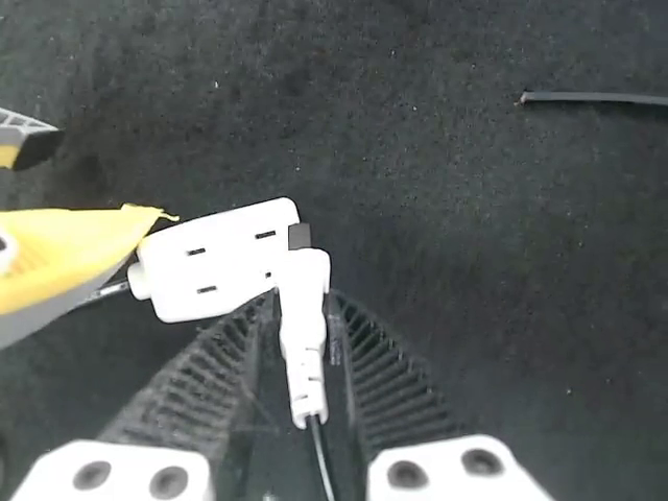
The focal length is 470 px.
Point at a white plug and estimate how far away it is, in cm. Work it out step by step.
Position in the image: (303, 276)
Edges: (303, 248), (303, 428)
Size in the image = 428 - 248 = 180 px
Real size ≈ 4.5 cm
Distance from the camera = focal length · real size / size in the image = 470 · 4.5 / 180 = 11.8 cm
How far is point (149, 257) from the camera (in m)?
0.144
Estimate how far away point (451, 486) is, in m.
0.071
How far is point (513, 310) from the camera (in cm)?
15.6
